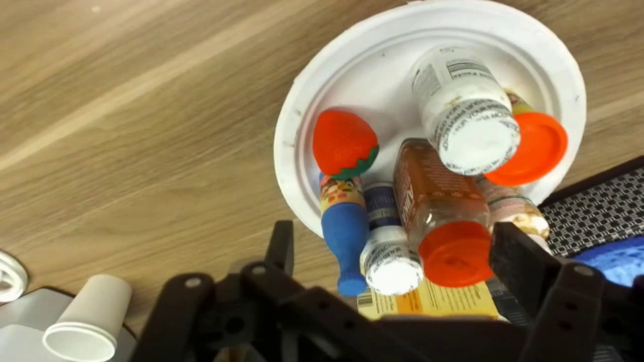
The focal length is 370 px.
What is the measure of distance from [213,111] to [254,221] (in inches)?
4.42

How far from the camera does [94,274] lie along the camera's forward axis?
38.0cm

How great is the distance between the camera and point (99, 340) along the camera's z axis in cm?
34.8

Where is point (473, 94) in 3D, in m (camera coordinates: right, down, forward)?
(0.076, -0.045, 0.187)

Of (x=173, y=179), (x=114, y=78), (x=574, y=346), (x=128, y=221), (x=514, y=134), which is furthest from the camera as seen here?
(x=128, y=221)

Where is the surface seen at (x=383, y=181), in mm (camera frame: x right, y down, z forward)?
(49, -1, 304)

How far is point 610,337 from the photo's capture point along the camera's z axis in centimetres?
11.4

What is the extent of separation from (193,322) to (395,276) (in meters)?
0.176

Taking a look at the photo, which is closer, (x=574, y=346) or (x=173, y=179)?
(x=574, y=346)

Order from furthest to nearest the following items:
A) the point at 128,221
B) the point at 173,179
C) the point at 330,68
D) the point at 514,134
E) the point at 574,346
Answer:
the point at 128,221
the point at 173,179
the point at 330,68
the point at 514,134
the point at 574,346

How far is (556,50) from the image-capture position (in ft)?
0.719

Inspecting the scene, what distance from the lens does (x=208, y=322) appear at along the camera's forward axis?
101 millimetres

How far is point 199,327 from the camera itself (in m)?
0.094

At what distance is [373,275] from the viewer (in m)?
0.245

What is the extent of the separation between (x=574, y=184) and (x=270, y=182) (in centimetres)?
25.4

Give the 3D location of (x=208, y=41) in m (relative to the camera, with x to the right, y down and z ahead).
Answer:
(-0.074, -0.091, 0.237)

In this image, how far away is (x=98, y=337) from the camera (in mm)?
332

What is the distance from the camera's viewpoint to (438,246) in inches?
8.17

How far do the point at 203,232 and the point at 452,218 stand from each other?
9.01 inches

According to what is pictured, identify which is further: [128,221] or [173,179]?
[128,221]

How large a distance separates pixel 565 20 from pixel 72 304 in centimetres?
46.3

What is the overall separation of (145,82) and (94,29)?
40 millimetres
